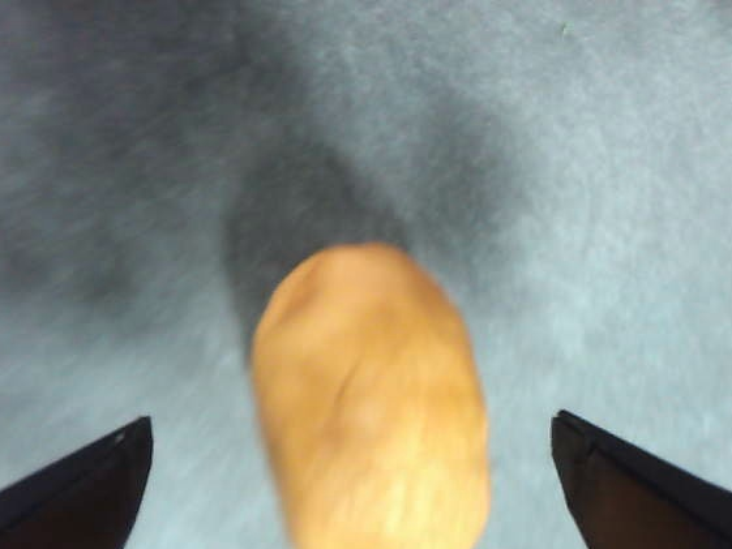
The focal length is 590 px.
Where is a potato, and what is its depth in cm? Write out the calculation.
Location: (371, 393)
Edges: (267, 453), (484, 407)
Apparent span = sqrt((484 - 267)**2 + (453 - 407)**2) = 222 px
Real span ~ 5.2 cm
Depth = focal length * real span / apparent span = 590 * 5.2 / 222 = 13.8 cm
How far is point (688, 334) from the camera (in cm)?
20.2
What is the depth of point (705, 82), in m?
0.193
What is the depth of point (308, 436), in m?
0.126
